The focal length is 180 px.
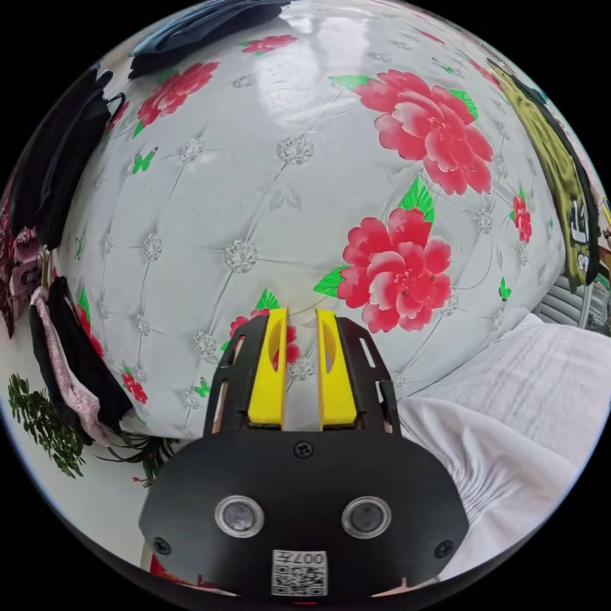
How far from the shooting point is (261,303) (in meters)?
0.168

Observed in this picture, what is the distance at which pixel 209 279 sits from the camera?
16.2 cm

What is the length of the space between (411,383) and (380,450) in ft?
0.601

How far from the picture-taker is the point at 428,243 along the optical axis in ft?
0.466

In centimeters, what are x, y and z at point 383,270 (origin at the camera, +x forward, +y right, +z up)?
(15.3, 7.0, 3.7)

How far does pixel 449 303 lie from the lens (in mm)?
158

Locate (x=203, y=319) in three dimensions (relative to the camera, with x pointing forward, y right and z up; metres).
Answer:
(0.176, -0.113, -0.011)

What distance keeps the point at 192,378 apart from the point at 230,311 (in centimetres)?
12.4

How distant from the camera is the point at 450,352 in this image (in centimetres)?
17.5

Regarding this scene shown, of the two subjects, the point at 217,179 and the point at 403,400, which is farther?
the point at 403,400

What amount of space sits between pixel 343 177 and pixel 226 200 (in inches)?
4.22

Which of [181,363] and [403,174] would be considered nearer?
[403,174]

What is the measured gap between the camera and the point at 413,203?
13.1cm

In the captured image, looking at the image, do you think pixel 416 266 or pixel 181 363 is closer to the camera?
pixel 416 266

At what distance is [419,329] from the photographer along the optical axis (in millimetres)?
168

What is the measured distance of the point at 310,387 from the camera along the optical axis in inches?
7.61

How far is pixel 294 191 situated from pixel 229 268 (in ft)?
0.302

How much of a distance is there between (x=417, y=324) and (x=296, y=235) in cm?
14.9

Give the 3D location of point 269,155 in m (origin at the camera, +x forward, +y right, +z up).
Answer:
(0.123, -0.034, 0.138)

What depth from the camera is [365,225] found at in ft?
0.465

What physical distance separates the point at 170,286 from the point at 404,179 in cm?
26.4
